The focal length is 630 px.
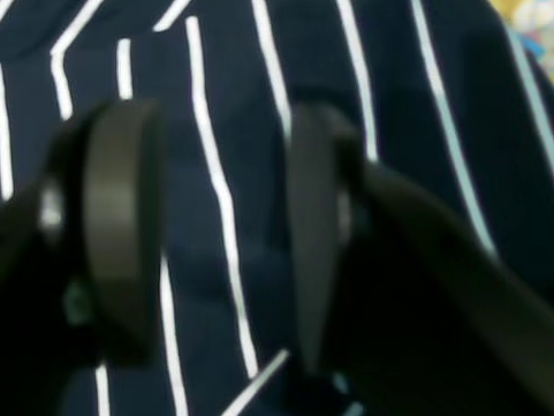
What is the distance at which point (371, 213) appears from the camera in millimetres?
95

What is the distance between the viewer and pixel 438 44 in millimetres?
215

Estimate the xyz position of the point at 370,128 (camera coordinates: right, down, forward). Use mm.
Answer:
(30, -27, 213)

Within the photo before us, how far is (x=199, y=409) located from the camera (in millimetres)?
209

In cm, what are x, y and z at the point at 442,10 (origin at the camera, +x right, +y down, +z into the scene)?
(5.5, -6.6, 21.5)

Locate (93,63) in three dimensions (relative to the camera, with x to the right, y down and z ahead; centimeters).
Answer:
(-6.8, -5.4, 22.7)

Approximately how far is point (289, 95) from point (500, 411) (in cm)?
16.2

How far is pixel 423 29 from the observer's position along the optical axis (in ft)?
0.706

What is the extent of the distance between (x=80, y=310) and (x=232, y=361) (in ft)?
0.403

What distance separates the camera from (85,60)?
228mm

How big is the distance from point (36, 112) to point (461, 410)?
197 mm

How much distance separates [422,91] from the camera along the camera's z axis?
214 mm

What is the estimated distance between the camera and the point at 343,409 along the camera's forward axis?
204 mm

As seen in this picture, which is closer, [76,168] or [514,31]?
[76,168]

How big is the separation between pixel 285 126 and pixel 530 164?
7.9cm

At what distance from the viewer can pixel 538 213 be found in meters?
0.207

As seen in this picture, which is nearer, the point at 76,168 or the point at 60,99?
the point at 76,168

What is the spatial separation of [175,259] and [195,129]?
0.046 meters

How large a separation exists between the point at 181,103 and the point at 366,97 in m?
0.064

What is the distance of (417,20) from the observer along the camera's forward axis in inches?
8.50
